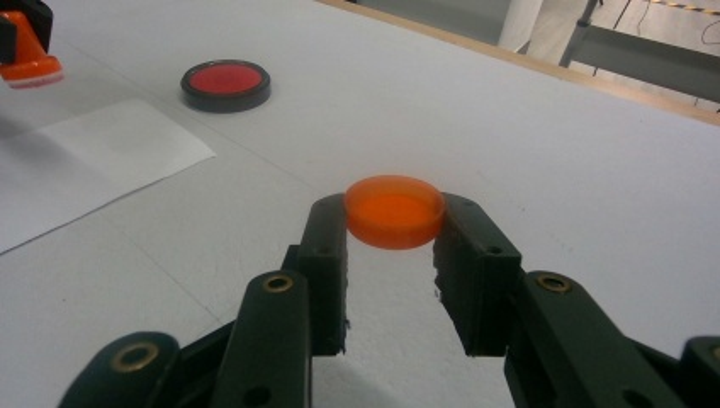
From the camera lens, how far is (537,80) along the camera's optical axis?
1.202 ft

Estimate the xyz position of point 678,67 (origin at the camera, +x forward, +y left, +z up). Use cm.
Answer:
(113.7, -98.9, 42.2)

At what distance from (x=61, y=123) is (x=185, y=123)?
0.081m

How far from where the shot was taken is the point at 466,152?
266mm

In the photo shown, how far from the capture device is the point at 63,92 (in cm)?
28.3

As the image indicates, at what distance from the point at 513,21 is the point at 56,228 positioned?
1.733 m

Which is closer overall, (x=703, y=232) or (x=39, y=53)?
(x=39, y=53)

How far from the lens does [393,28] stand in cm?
45.0

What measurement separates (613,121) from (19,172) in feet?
1.426

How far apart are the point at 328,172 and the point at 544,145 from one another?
0.556 ft

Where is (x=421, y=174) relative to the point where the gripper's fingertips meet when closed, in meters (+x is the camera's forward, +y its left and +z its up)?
(0.131, -0.032, 0.026)

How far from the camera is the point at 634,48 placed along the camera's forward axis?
47.23 inches

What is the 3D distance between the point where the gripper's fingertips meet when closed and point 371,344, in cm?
6.8

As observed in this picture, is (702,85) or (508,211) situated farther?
(702,85)

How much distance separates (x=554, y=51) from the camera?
77.28 inches

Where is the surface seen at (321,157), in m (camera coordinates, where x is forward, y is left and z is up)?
(0.248, 0.025, 0.031)

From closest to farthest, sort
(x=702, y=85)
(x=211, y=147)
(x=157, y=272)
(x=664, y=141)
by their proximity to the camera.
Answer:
(x=157, y=272) < (x=211, y=147) < (x=664, y=141) < (x=702, y=85)

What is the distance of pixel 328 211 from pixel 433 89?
0.901 ft

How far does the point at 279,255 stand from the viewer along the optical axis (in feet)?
0.610

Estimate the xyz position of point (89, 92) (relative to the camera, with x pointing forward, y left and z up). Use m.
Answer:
(0.286, 0.211, 0.086)

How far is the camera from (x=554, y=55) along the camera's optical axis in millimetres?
1943

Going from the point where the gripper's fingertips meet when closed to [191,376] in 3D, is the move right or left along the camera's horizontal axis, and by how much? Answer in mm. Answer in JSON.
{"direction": "left", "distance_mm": 37}

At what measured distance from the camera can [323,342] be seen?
0.243 feet

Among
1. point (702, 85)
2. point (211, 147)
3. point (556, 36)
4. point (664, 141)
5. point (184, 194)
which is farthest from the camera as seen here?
point (556, 36)

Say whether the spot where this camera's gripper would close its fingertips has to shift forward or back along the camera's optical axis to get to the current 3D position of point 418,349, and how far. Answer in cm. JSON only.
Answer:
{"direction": "forward", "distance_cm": 4.3}

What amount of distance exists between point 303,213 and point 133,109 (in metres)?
0.169
